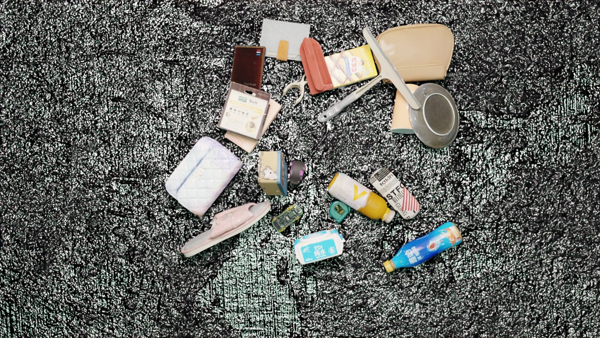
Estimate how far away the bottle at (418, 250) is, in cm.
117.0
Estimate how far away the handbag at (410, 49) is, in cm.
114.3
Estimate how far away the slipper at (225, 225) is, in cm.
114.9
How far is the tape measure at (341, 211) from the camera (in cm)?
118.7
